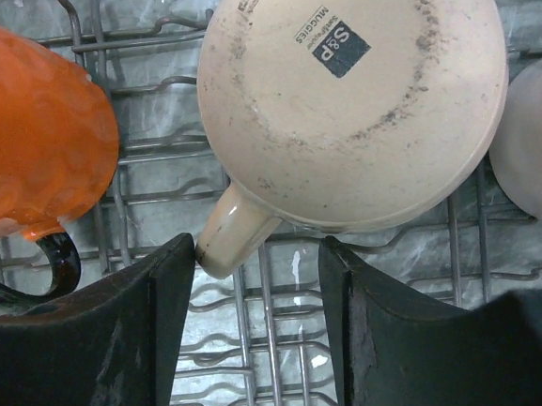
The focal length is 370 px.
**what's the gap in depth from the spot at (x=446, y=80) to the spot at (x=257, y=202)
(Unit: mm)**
About 31 millimetres

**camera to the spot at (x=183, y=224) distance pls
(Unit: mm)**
About 199 millimetres

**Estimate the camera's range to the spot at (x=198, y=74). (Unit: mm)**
About 114 millimetres

